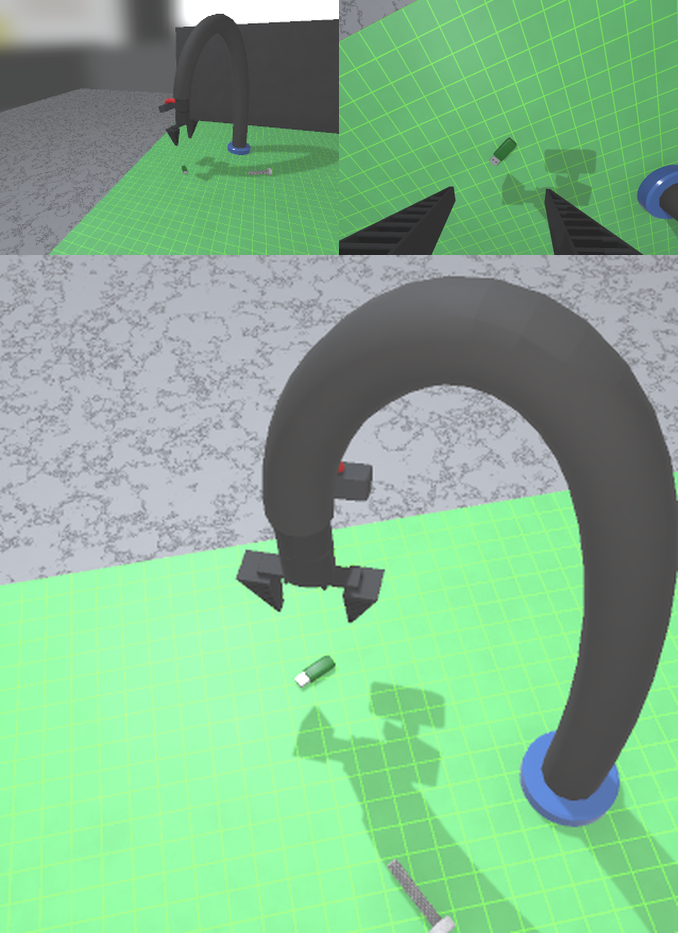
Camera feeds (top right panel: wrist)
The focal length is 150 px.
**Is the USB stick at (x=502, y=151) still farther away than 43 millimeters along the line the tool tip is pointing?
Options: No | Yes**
Yes

